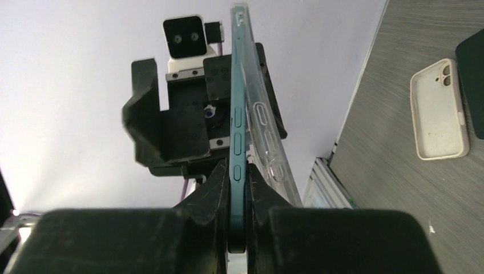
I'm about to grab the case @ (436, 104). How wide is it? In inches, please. 3.0 inches
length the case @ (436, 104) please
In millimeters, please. 154 millimeters
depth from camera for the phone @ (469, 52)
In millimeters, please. 341 millimeters
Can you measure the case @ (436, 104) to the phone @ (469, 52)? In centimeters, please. 8.1 centimeters
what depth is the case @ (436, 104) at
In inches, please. 15.3 inches
